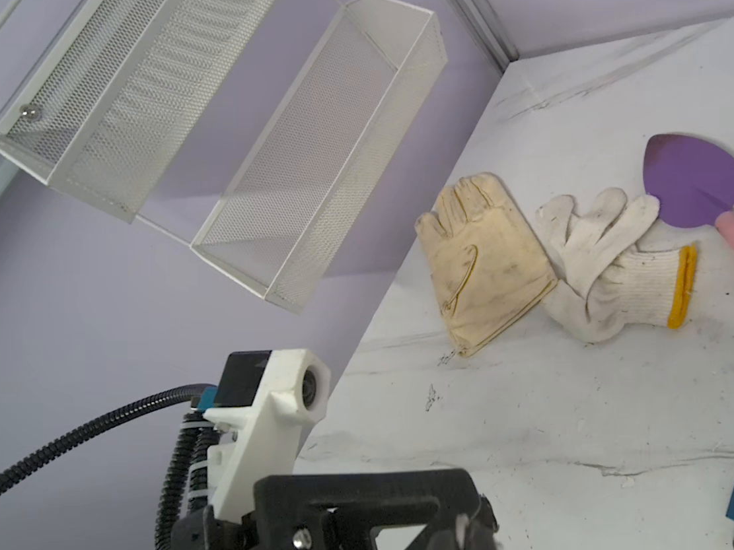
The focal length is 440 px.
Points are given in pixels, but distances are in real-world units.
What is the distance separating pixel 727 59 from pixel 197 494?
540 millimetres

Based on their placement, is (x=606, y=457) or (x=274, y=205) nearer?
(x=606, y=457)

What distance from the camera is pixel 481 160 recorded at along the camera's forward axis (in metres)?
0.61

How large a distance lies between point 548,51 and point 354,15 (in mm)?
291

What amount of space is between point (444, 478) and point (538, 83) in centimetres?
57.7

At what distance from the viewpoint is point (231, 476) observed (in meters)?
0.20

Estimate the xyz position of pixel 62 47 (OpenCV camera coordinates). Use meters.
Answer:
(-0.257, -0.185, 0.465)

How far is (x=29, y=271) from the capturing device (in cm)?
49.9

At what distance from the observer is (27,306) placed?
0.50 meters

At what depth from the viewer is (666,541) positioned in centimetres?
25.3

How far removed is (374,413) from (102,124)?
0.36 m

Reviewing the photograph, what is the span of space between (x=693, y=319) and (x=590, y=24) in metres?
0.43

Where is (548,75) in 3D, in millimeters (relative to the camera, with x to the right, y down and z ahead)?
(248, -255, 583)

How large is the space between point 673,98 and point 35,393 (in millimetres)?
703

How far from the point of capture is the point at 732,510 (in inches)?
8.92

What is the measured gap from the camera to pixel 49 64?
464 millimetres

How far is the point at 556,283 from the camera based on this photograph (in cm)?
40.9

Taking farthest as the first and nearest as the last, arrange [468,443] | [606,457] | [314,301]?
[314,301] > [468,443] > [606,457]

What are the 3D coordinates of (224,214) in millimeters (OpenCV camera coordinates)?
(-151, -62, 547)

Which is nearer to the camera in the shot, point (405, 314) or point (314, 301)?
point (405, 314)

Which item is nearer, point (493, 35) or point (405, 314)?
point (405, 314)

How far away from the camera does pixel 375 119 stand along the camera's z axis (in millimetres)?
457

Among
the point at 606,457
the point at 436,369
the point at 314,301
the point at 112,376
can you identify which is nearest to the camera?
the point at 606,457
